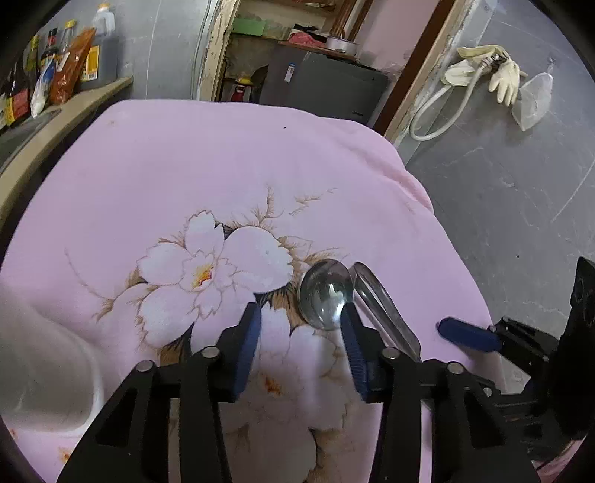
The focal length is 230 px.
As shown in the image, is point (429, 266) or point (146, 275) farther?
point (429, 266)

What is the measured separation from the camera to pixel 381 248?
19.6 cm

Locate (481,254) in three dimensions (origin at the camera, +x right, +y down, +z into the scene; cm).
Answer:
(61.3, 1.2, 58.5)

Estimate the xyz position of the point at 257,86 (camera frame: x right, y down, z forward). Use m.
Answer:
(-0.276, -1.112, 1.231)

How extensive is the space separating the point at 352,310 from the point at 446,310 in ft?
0.418

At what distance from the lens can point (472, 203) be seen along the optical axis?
60.9 cm

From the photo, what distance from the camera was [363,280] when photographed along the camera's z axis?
148mm

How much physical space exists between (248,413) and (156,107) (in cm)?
35.7

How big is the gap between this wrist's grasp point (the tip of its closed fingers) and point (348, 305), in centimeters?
3.1

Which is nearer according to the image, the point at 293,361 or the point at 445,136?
the point at 293,361

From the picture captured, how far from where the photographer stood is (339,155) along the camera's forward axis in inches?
10.71

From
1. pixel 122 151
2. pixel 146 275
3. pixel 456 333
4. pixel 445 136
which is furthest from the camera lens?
pixel 445 136

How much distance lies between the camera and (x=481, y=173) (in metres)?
0.557

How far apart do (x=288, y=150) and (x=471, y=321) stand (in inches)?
10.65

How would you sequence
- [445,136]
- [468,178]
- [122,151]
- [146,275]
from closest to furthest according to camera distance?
[146,275] → [122,151] → [468,178] → [445,136]

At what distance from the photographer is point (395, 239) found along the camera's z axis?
21.0 centimetres

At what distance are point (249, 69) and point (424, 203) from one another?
73.44 inches

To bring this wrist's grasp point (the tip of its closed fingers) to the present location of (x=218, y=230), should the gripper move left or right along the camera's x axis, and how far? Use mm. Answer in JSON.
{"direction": "left", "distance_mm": 55}

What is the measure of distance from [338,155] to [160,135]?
21.8 centimetres

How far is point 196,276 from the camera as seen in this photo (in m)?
0.125

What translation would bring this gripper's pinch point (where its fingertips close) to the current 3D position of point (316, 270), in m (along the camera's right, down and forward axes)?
(0.011, -0.023, 0.011)

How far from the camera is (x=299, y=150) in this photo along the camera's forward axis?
25.0cm

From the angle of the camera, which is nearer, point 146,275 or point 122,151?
point 146,275

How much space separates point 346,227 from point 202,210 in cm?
12.1

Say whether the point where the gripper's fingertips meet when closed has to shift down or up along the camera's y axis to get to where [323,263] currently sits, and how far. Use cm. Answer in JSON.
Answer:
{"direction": "up", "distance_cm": 2.7}

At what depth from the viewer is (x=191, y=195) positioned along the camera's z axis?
161mm

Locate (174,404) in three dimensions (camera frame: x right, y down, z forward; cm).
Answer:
(-6.0, 7.4, 7.9)
